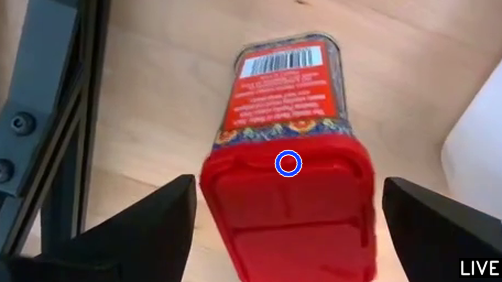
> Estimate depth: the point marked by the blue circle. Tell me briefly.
Approximately 86 millimeters.
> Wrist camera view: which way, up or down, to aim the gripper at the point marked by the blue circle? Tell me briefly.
Nudge it up.
